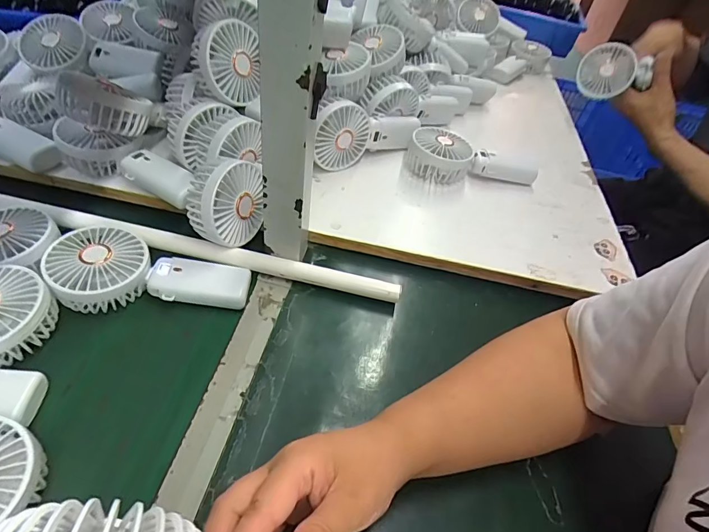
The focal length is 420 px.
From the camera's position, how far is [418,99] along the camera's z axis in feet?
2.00

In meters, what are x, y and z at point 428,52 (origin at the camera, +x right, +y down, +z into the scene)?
(0.116, -0.337, 0.663)

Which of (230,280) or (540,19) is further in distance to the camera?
(540,19)

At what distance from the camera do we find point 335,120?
504 millimetres

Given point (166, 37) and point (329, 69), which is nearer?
point (329, 69)

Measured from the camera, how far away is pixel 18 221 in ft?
1.35

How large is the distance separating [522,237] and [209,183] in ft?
1.22

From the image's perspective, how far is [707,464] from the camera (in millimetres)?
218

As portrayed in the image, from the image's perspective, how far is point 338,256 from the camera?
1.590 ft

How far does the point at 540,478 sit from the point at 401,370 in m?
0.14

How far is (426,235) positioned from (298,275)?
0.535 feet

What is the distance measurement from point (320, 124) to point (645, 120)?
57.9cm

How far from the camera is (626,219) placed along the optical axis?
830 mm

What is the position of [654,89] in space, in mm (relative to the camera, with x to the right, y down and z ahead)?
(501, -295, 702)

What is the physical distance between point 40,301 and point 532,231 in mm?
525

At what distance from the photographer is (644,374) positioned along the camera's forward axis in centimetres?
27.8

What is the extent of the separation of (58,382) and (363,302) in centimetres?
27.9

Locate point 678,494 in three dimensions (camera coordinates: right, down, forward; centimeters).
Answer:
(17.8, 12.5, 23.0)

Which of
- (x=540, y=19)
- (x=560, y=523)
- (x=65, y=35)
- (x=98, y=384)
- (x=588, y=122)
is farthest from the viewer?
(x=588, y=122)

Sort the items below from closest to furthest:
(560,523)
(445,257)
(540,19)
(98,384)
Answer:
(560,523)
(98,384)
(445,257)
(540,19)

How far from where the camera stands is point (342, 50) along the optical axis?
526 mm

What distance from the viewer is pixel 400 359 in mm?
398

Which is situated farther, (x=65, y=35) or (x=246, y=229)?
(x=65, y=35)
